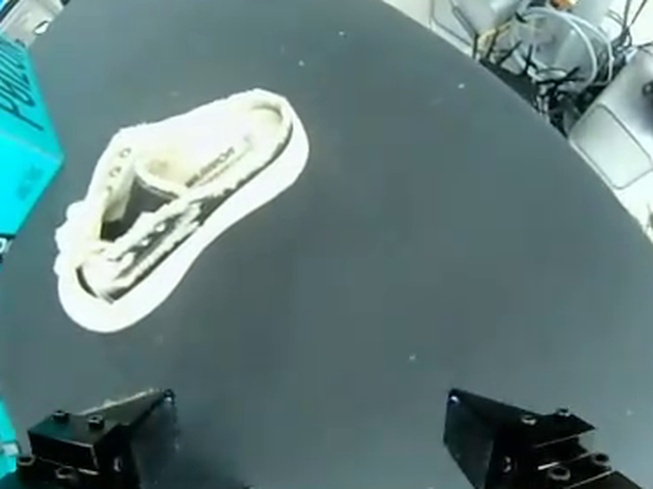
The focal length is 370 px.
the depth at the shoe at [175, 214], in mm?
Close to 209 millimeters.
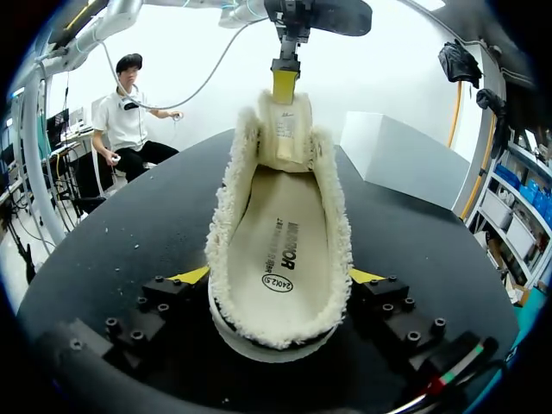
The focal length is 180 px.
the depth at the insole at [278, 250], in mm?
Close to 111 millimeters.
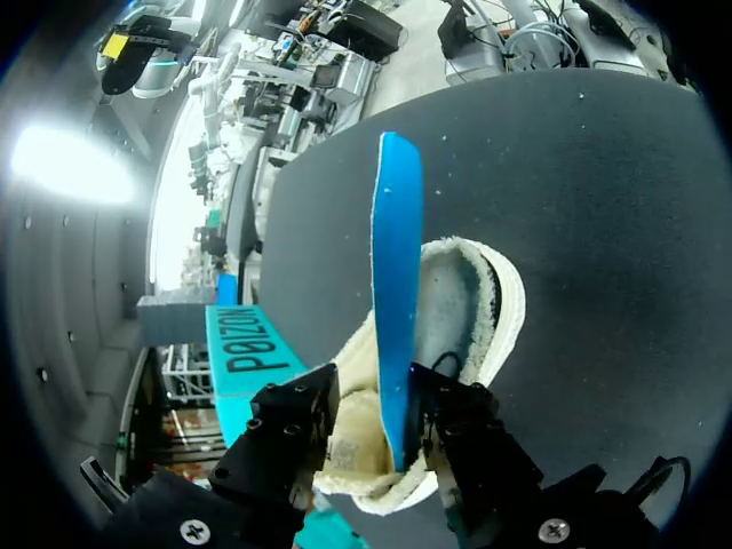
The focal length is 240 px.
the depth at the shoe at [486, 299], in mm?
Close to 102 millimeters.
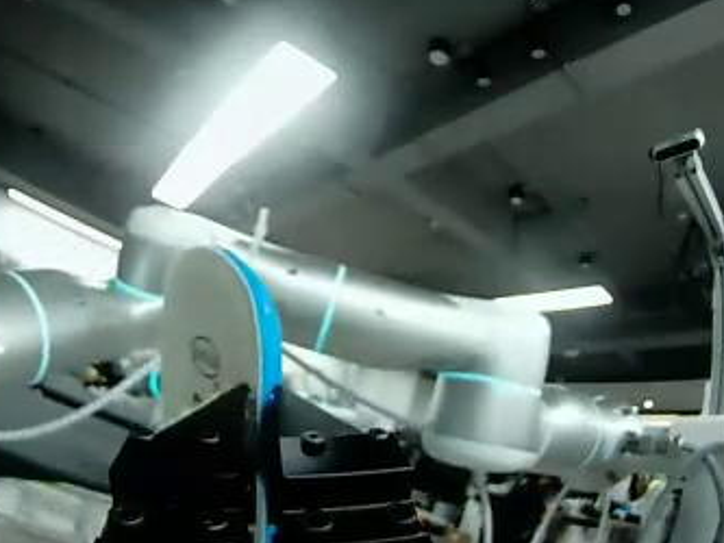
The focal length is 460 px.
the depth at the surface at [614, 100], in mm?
Close to 2059 millimeters.
